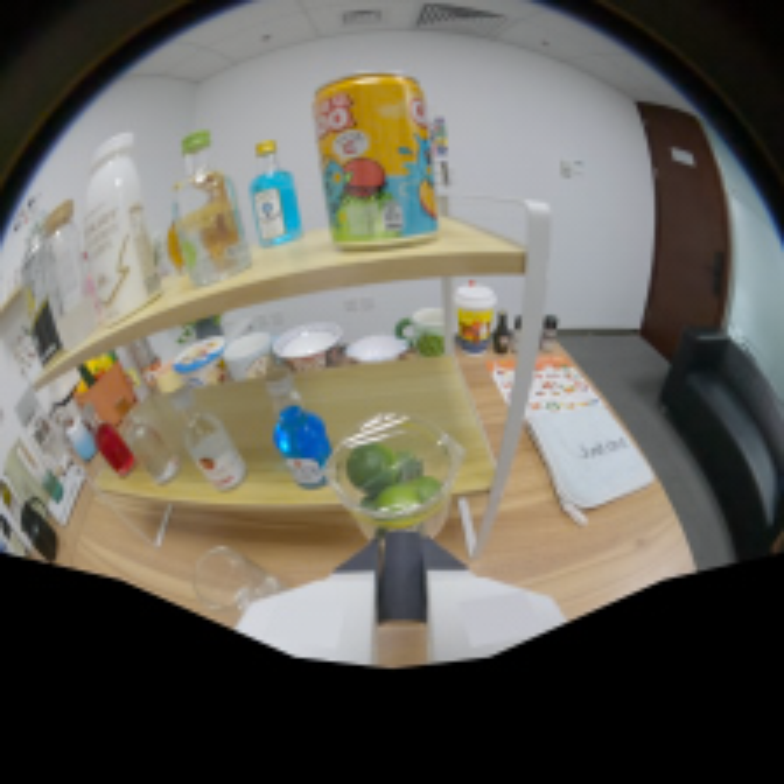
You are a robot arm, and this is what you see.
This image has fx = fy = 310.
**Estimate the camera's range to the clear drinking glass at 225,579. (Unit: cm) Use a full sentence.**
The image puts the clear drinking glass at 225,579 at a depth of 22.4 cm.

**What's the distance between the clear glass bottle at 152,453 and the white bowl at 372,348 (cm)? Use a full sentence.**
A string stretched from the clear glass bottle at 152,453 to the white bowl at 372,348 would measure 50.1 cm.

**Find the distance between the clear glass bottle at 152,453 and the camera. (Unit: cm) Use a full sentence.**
The clear glass bottle at 152,453 appears at a camera distance of 22.0 cm.

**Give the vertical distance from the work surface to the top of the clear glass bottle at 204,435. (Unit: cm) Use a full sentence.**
Measured up from the work surface, the highest point of the clear glass bottle at 204,435 is at 25.4 cm.

